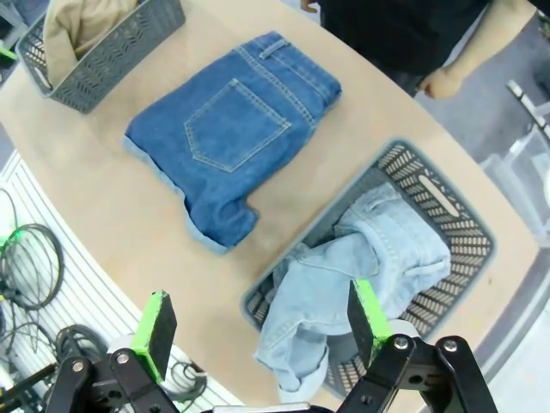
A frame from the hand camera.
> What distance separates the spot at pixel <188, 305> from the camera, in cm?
About 49.0 cm from the camera.
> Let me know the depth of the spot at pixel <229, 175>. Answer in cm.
Somewhere near 43.7 cm.
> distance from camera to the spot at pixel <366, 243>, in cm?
Roughly 37.8 cm from the viewpoint.
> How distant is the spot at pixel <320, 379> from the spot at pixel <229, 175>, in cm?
About 29.5 cm.
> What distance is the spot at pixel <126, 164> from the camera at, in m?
It's about 0.506 m away.
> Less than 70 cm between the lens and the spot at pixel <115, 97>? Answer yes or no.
yes
